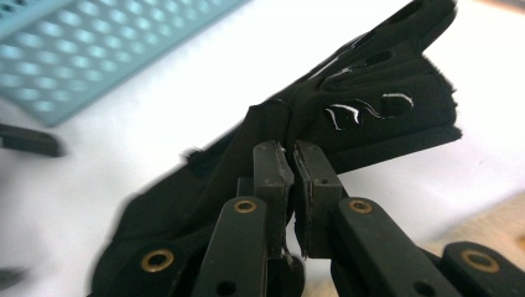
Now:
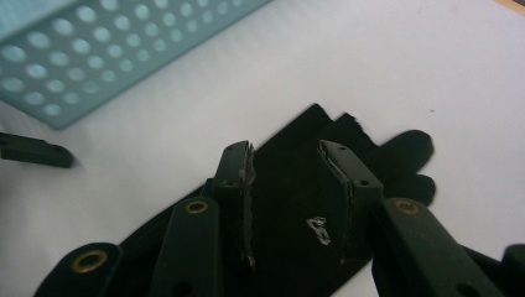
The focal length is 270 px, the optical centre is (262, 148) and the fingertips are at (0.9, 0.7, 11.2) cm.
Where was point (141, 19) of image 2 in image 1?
[136, 13]
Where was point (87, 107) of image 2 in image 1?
[75, 104]
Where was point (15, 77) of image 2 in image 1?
[14, 73]
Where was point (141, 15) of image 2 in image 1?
[136, 10]
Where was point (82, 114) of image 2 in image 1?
[70, 112]
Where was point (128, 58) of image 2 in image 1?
[114, 58]
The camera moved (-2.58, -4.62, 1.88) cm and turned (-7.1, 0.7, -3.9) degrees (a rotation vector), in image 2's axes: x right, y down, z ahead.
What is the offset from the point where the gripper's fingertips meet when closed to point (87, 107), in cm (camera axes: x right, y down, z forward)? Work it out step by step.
Match in image 1: (75, 104)
Lens distortion: small
Corrected for the turn = (75, 104) rotated by (7.1, -0.7, 3.9) degrees = (69, 55)
Shift in y = 55 − 107 = -52 px
Pixels from centre = 55 − 148 = -93 px
Depth = (focal length × move down − pixels from centre × move ahead) ÷ shift = (270 × (-4.62) − (-93) × 1.88) ÷ (-52) = (-1247.4 − (-174.84)) ÷ (-52) = -1072.56 ÷ (-52) = 20.6 cm
Right of the camera = (x − centre x) × depth ÷ focal length = (87 − 262) × 20.6 ÷ 270 = -13.4 cm
Down from the camera = (y − centre y) × depth ÷ focal length = (107 − 148) × 20.6 ÷ 270 = -3.1 cm
Offset = (right, down, depth) − fingertips = (-13.4, -3.1, 20.6) − (0.9, 0.7, 11.2) = (-14.3, -3.8, 9.4) cm
Would closing now pinch that exact spot? no
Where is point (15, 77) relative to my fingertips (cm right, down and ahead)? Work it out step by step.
Match in image 1: (14, 73)
Lens distortion: small
Corrected for the turn = (14, 73) rotated by (7.1, -0.7, 3.9) degrees = (3, 16)
Shift in y = 16 − 77 = -61 px
Pixels from centre = 16 − 148 = -132 px
Depth = (focal length × move down − pixels from centre × move ahead) ÷ shift = (270 × (-4.62) − (-132) × 1.88) ÷ (-61) = (-1247.4 − (-248.16)) ÷ (-61) = -999.24 ÷ (-61) = 16.4 cm
Right of the camera = (x − centre x) × depth ÷ focal length = (15 − 262) × 16.4 ÷ 270 = -15.0 cm
Down from the camera = (y − centre y) × depth ÷ focal length = (77 − 148) × 16.4 ÷ 270 = -4.3 cm
Offset = (right, down, depth) − fingertips = (-15.0, -4.3, 16.4) − (0.9, 0.7, 11.2) = (-15.9, -5.0, 5.2) cm
Would closing now pinch that exact spot? no
